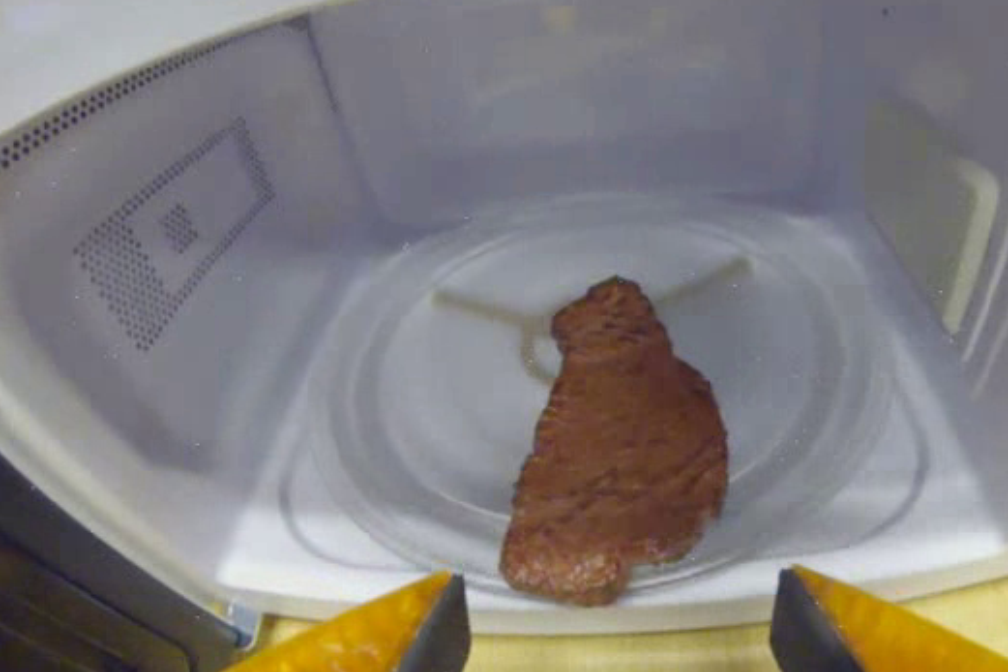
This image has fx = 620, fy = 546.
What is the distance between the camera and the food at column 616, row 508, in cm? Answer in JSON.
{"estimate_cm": 20.9}
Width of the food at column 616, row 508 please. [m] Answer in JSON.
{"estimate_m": 0.075}
